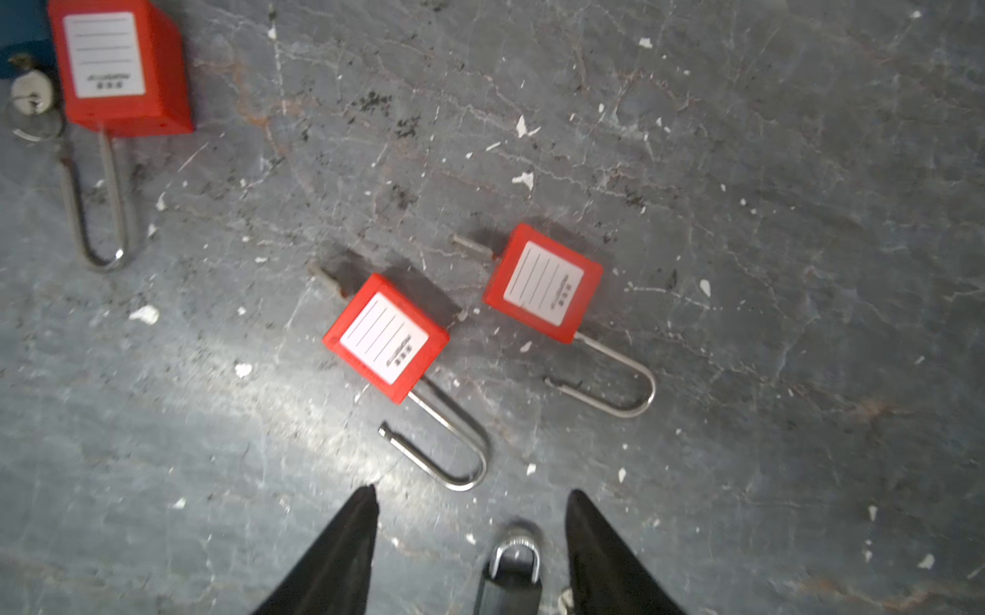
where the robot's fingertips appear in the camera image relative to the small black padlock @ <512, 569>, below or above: above
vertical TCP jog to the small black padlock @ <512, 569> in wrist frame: down: 11.5 centimeters
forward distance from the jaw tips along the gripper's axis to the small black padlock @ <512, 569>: 4.5 centimeters
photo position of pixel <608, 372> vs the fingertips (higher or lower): higher
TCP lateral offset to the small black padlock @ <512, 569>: right: 2.4 centimeters
